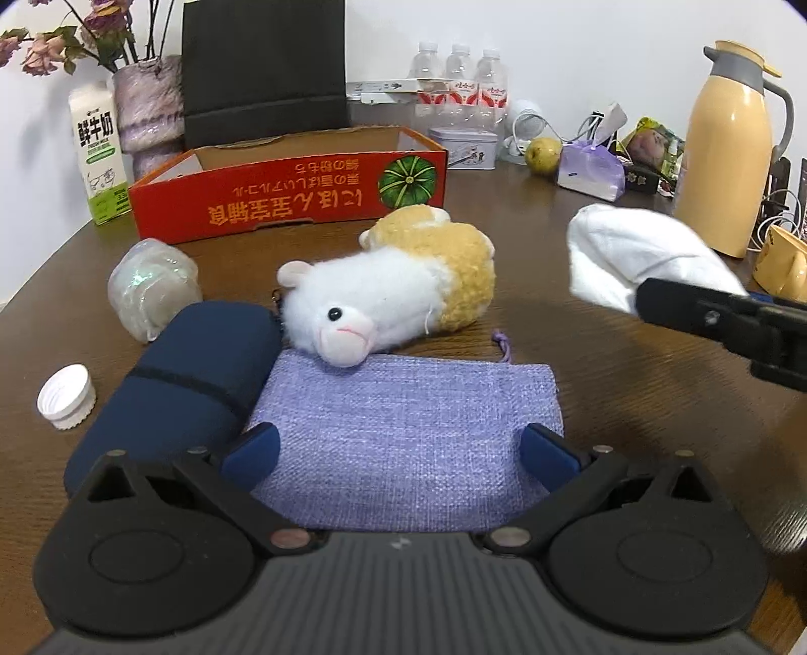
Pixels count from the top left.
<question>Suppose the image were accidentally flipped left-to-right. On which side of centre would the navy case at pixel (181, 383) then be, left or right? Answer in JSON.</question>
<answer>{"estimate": "right"}</answer>
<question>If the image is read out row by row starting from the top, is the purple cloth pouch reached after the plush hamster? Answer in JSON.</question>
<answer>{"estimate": "yes"}</answer>
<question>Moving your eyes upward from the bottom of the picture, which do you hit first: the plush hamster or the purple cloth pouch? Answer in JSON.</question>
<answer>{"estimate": "the purple cloth pouch"}</answer>
